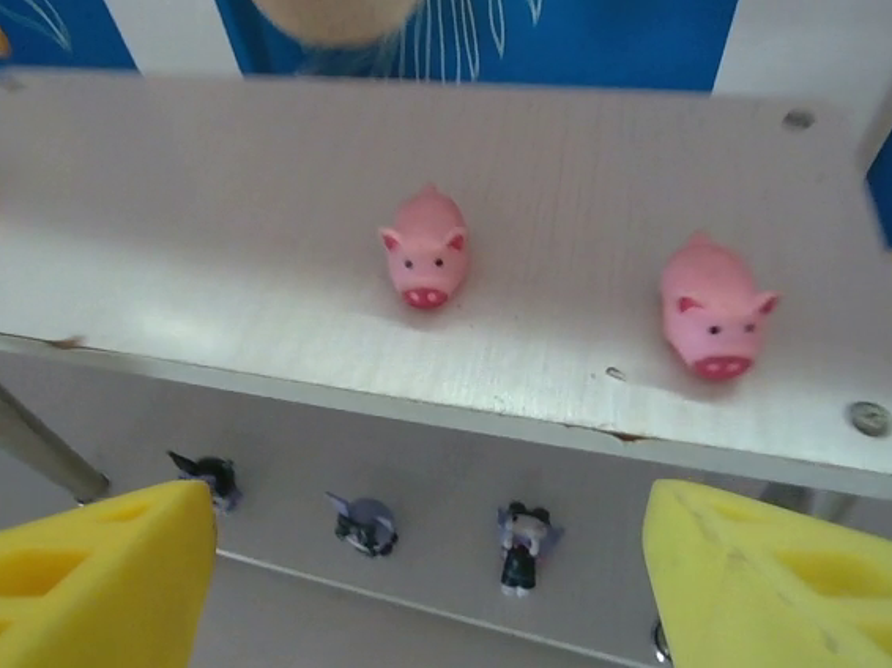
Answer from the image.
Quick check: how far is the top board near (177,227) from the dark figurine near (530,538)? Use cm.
30.4 cm
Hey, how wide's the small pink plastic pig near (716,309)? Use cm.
4.1 cm
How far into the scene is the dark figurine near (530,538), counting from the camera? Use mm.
421 mm
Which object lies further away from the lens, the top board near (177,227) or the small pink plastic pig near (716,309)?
The top board
